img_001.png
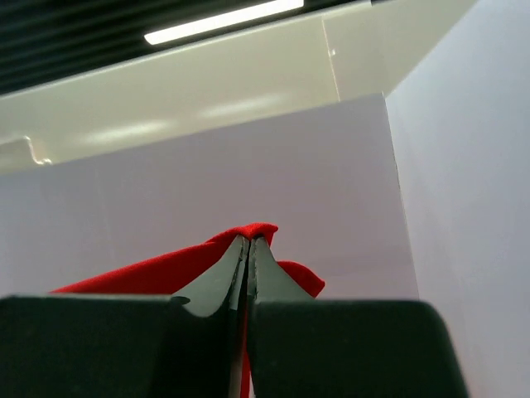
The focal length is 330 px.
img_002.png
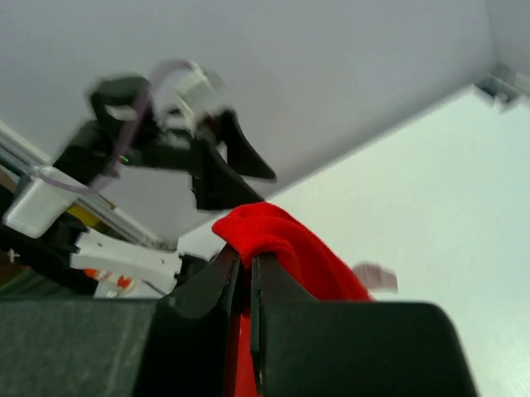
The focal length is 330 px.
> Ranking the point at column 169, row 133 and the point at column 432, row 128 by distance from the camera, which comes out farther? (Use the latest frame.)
point at column 432, row 128
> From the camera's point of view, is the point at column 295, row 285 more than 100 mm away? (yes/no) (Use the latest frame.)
No
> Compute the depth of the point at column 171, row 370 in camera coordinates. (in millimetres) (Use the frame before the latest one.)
37
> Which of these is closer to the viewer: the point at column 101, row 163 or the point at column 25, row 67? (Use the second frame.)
point at column 101, row 163
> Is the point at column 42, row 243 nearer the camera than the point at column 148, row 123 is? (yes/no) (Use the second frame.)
No
